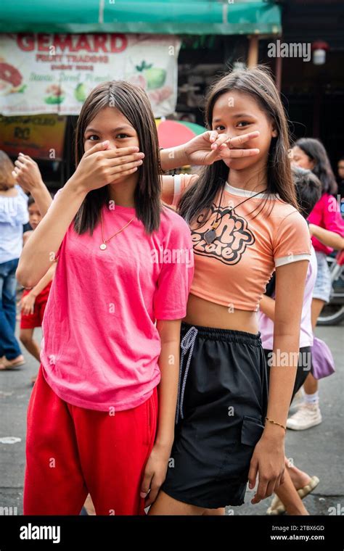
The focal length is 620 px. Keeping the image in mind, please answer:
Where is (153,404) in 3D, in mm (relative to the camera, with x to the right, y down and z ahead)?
(-56, 389, 1867)

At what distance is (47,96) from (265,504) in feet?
20.2

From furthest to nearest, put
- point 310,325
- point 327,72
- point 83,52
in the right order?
point 327,72 → point 83,52 → point 310,325

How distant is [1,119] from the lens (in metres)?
9.14

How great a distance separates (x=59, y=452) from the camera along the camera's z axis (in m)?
1.84

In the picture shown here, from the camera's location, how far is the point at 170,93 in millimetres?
7945

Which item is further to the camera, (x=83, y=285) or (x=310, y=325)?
(x=310, y=325)

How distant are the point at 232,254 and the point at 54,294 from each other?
22.7 inches

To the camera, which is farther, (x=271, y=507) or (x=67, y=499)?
(x=271, y=507)

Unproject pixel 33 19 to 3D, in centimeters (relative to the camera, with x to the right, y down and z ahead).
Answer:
(-170, -312, 755)

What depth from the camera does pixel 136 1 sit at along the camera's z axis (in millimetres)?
7469

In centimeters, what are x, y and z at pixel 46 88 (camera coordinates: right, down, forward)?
(-160, -240, 790)

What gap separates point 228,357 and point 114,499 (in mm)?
557

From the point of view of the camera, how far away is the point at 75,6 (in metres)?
7.48

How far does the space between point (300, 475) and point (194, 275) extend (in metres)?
1.68

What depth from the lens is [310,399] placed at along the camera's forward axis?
14.6 ft

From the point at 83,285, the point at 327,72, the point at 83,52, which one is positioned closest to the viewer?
the point at 83,285

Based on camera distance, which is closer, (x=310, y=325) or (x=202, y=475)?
(x=202, y=475)

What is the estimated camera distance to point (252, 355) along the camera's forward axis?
2037mm

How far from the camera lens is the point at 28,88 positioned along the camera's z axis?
793 cm

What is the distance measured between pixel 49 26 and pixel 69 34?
0.89ft

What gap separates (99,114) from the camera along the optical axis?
5.95 feet

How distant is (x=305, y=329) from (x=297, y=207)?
1.10m
